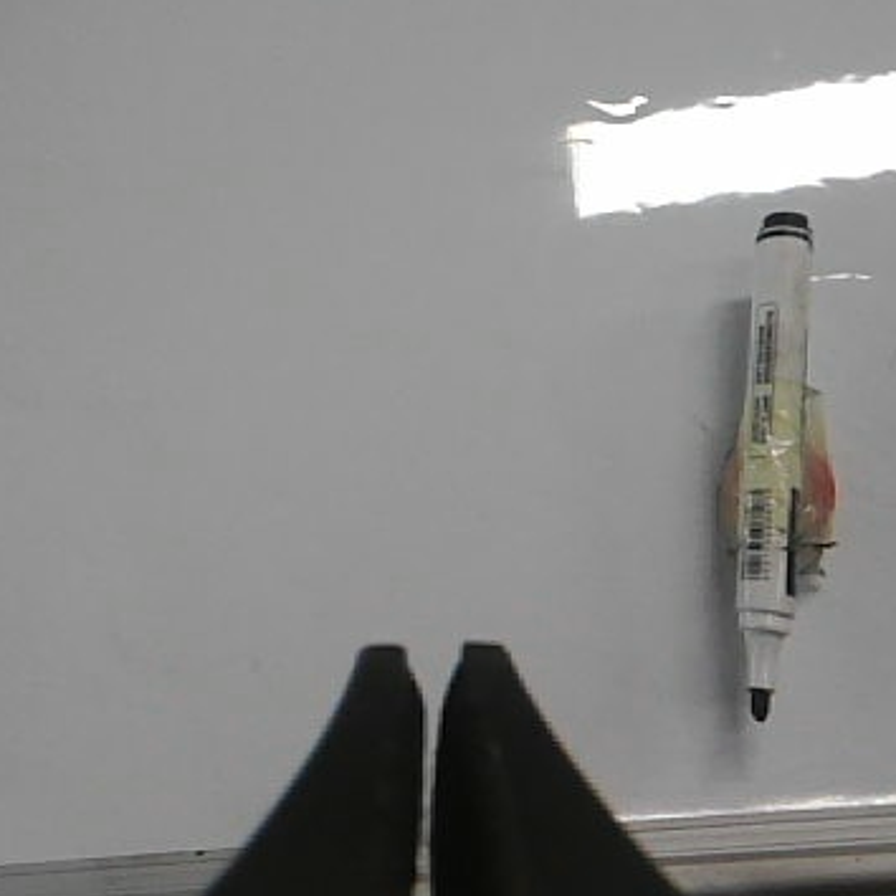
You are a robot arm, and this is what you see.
**How far would my fingertips travel in a straight line to get to the marker located at (770,449)?**
0.226 m.

